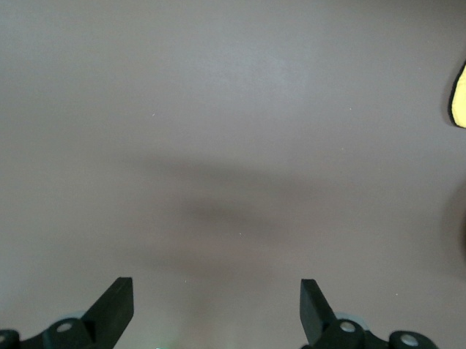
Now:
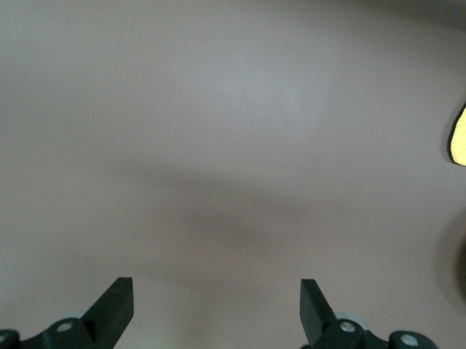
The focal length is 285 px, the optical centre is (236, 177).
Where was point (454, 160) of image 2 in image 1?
[456, 123]
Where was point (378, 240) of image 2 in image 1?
[379, 213]
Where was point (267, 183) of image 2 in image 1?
[258, 162]
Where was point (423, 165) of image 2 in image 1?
[423, 131]
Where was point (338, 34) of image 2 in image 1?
out of view
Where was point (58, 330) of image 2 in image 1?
on the gripper
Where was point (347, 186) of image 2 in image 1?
[343, 160]
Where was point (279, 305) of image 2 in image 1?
[280, 287]
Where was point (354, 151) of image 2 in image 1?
[348, 121]
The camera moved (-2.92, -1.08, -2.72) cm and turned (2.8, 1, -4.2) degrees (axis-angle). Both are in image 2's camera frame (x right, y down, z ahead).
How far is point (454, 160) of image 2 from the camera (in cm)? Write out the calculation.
Match in image 1: (456, 123)
Lens distortion: small
With the camera's turn undone = (456, 123) rotated by (-2.8, -1, 4.2) degrees = (450, 154)
Disparity in y = 154 - 160 = -6 px, too small to triangulate
Depth ~ 55.5 cm
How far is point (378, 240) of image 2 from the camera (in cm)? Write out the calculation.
Match in image 1: (379, 213)
Lens distortion: small
With the camera's turn undone = (379, 213) rotated by (-2.8, -1, 4.2) degrees = (370, 237)
Disparity in x = 370 - 378 = -8 px, too small to triangulate
Depth ~ 59.8 cm
